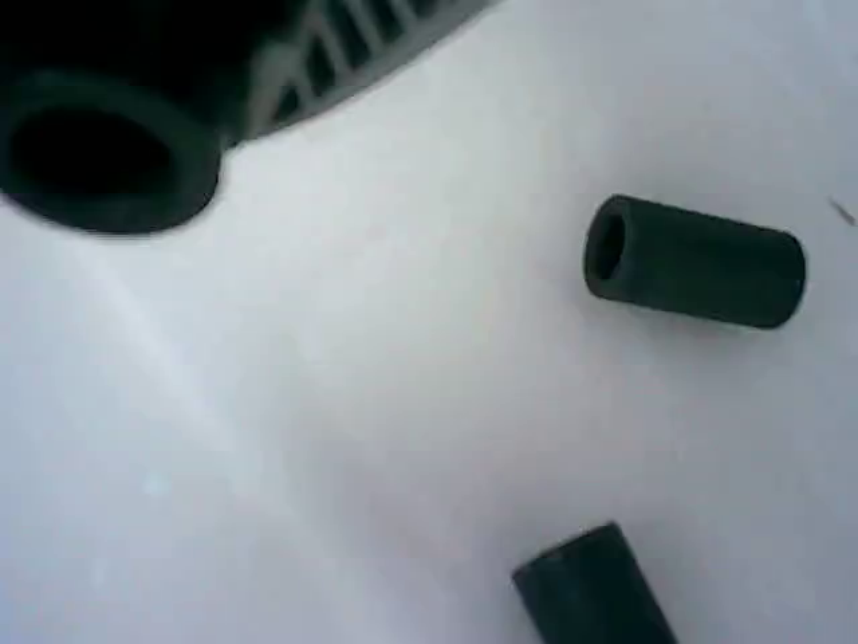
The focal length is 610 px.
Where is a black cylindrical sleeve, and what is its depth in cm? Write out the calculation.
Location: (697, 262)
Edges: (684, 314), (705, 215)
Apparent size = √((705 − 684)² + (314 − 215)²) = 101 px
Real size ≈ 1.9 cm
Distance from the camera = focal length × real size ÷ apparent size = 610 × 1.9 ÷ 101 = 11.5 cm
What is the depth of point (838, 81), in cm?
15.8
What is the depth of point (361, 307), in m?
0.109
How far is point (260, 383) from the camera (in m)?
0.101
